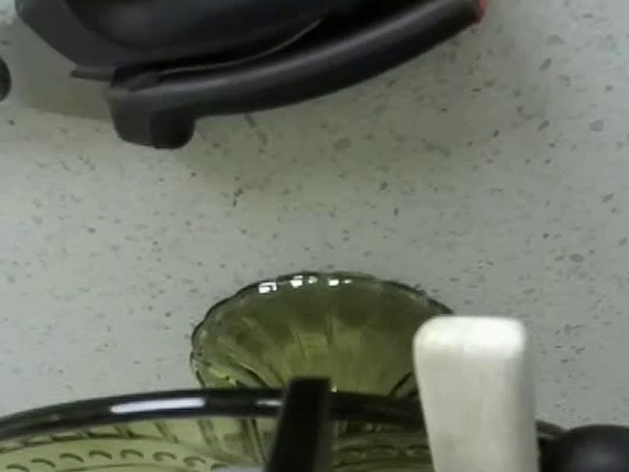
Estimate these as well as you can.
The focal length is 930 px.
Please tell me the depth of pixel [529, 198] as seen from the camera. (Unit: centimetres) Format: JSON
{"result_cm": 30.0}
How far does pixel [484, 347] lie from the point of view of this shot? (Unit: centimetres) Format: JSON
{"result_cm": 15.1}
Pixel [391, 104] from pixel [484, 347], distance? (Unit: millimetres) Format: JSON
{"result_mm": 138}
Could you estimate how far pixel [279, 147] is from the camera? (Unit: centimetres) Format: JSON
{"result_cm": 29.1}
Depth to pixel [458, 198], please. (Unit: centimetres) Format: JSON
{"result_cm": 30.2}
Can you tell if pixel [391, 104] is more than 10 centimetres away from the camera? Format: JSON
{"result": true}
